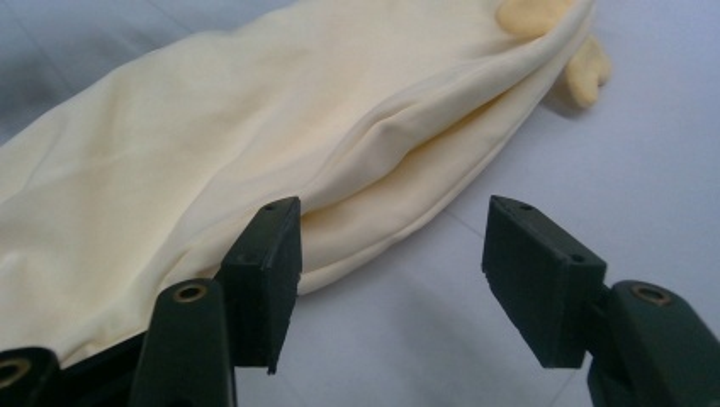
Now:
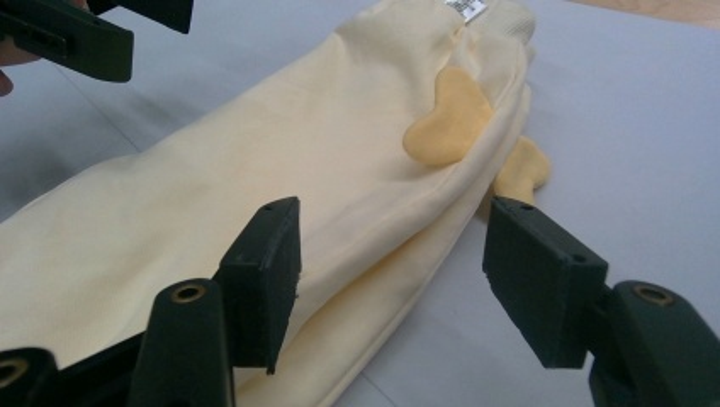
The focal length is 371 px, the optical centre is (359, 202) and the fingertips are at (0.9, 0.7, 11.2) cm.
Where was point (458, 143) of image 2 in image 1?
[543, 19]
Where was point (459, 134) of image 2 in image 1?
[544, 12]
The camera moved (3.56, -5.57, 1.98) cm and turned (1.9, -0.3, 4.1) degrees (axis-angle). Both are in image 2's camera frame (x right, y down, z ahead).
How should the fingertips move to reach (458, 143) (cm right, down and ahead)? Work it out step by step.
Match in image 1: (543, 19)
Lens distortion: small
With the camera's turn undone = (543, 19) rotated by (-1.9, 0.3, -4.1) degrees = (529, 21)
Shift in y = 21 - 143 = -122 px
Pixels from centre = 21 - 202 = -181 px
Depth = (focal length * move down - pixels from centre * move ahead) / shift = (371 * (-5.57) - (-181) * 1.98) / (-122) = (-2066.47 - (-358.38)) / (-122) = -1708.09 / (-122) = 14.0 cm
Right of the camera = (x - centre x) * depth / focal length = (458 - 359) * 14.0 / 371 = 3.7 cm
Down from the camera = (y - centre y) * depth / focal length = (143 - 202) * 14.0 / 371 = -2.2 cm
Offset = (right, down, depth) - fingertips = (3.7, -2.2, 14.0) - (0.9, 0.7, 11.2) = (2.8, -2.9, 2.8) cm
Between the fingers? no
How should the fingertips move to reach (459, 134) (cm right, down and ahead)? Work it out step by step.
Match in image 1: (544, 12)
Lens distortion: small
With the camera's turn undone = (544, 12) rotated by (-1.9, 0.3, -4.1) degrees = (530, 14)
Shift in y = 14 - 134 = -120 px
Pixels from centre = 14 - 202 = -188 px
Depth = (focal length * move down - pixels from centre * move ahead) / shift = (371 * (-5.57) - (-188) * 1.98) / (-120) = (-2066.47 - (-372.24)) / (-120) = -1694.23 / (-120) = 14.1 cm
Right of the camera = (x - centre x) * depth / focal length = (459 - 359) * 14.1 / 371 = 3.8 cm
Down from the camera = (y - centre y) * depth / focal length = (134 - 202) * 14.1 / 371 = -2.6 cm
Offset = (right, down, depth) - fingertips = (3.8, -2.6, 14.1) - (0.9, 0.7, 11.2) = (2.9, -3.3, 2.9) cm
Between the fingers? no
